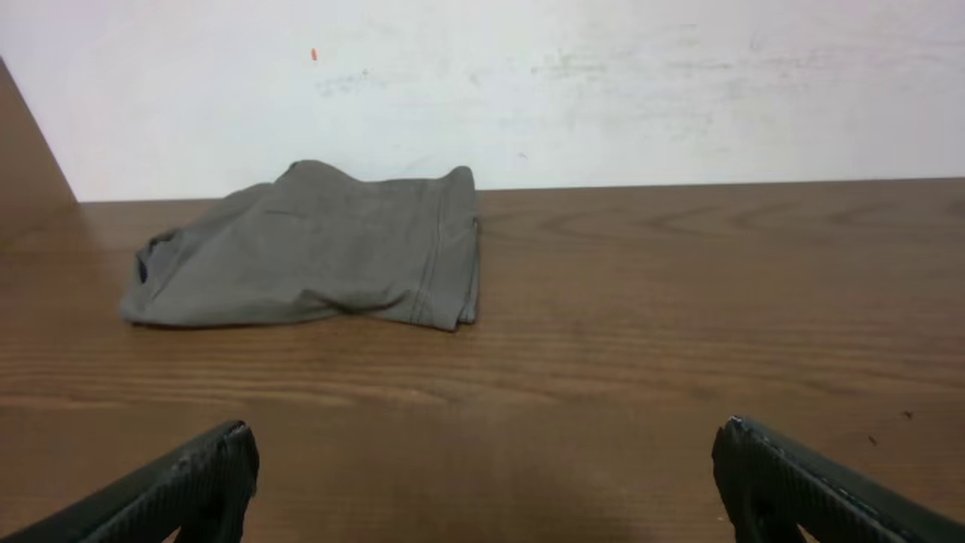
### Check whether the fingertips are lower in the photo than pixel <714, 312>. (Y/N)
Y.

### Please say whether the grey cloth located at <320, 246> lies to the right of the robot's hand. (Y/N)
N.

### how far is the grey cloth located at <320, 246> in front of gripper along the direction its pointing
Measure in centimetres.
33.4

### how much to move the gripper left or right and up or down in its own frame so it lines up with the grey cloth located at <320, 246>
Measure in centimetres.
left: 14.9; down: 10.0

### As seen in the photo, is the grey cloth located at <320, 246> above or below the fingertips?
Above.

